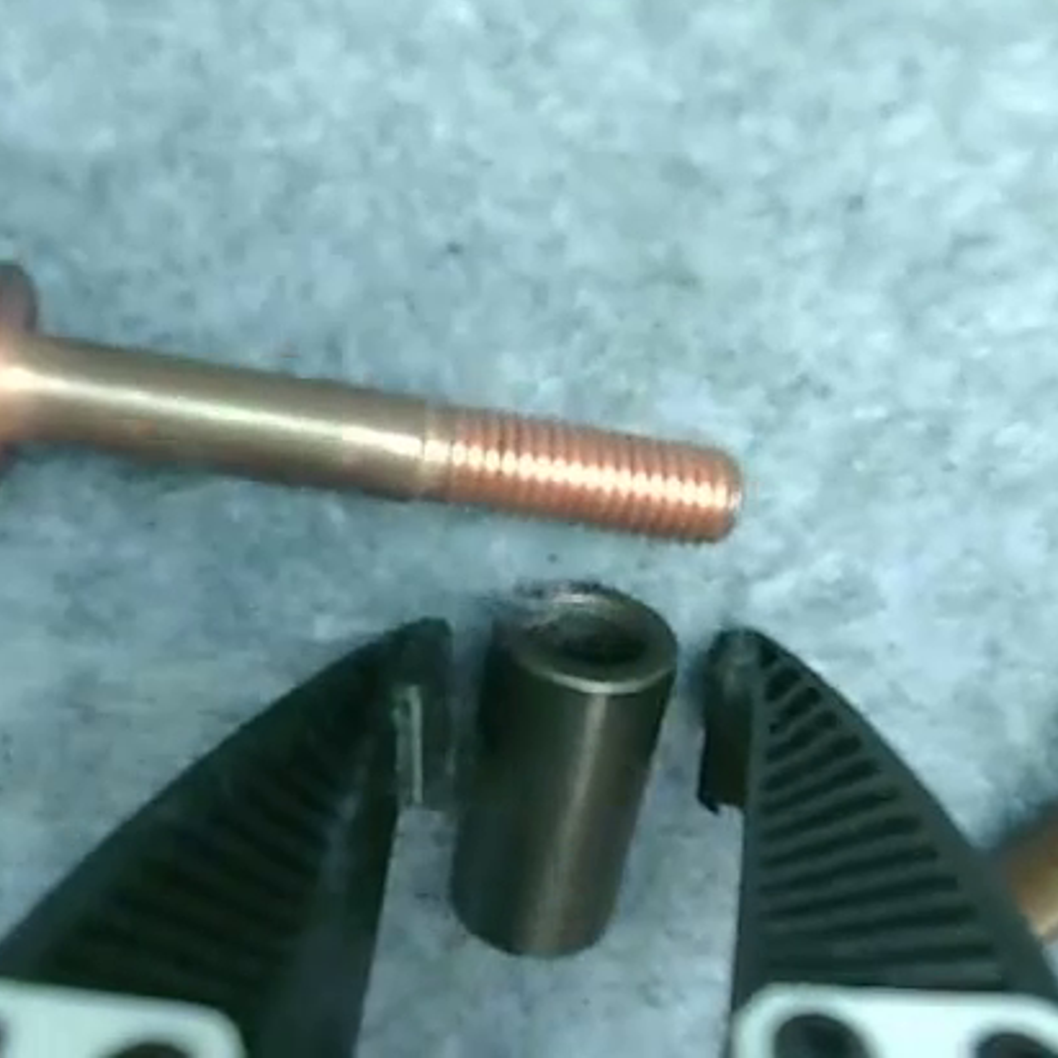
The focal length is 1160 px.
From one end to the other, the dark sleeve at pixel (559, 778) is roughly 0.04 m.
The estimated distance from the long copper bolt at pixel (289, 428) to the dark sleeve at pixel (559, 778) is 0.04 m.
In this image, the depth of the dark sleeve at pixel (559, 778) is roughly 0.11 m.
